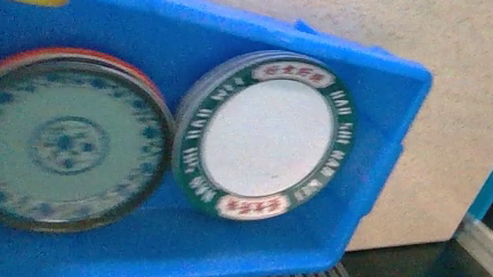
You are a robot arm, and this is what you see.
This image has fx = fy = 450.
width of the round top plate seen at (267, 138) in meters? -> 0.178 m
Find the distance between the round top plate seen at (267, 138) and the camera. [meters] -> 0.445 m
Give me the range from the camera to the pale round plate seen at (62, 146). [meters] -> 0.344 m
